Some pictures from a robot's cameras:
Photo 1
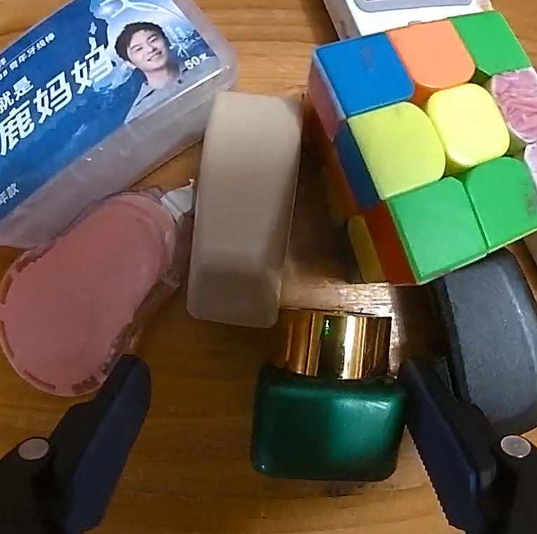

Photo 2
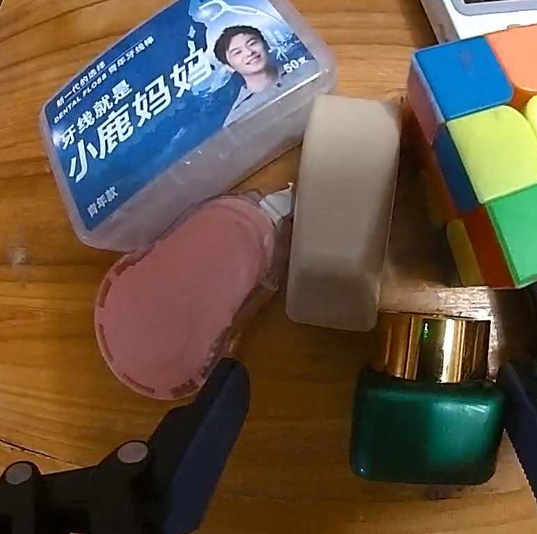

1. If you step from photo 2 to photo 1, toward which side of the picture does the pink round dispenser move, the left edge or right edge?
left edge
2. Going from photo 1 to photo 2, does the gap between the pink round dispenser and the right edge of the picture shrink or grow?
shrink
